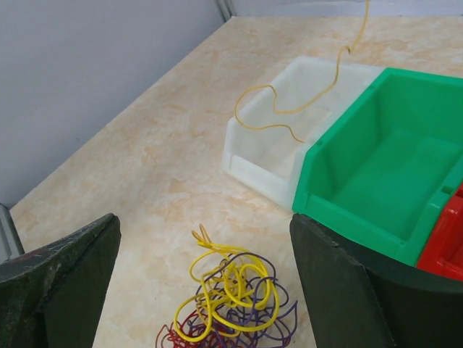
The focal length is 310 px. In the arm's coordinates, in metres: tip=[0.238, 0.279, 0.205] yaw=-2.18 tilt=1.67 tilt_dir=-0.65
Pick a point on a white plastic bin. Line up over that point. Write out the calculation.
White plastic bin: at (265, 154)
Where the gripper would land: (294, 347)
Error right in the image ≈ 0.007 m (measured in the arm's xy plane; from this camera angle, the point appears left of the landing spot)
Error up in the image ≈ 0.243 m
Image right, in the arm's axes = (cos(yaw), sin(yaw)) = (cos(-2.18), sin(-2.18)) = (-0.572, -0.820)
Image up, in the arm's axes = (-sin(yaw), cos(yaw)) = (0.820, -0.572)
Move = error right · image right + error up · image up = 0.007 · (-0.572, -0.820) + 0.243 · (0.820, -0.572) = (0.195, -0.145) m
Target = tip + move = (0.238, 0.279) + (0.195, -0.145) = (0.433, 0.134) m
Length of the move = √(0.195² + (-0.145)²) = 0.243 m
Lined up already (within 0.02 m)? 0.243 ≥ 0.02, so no
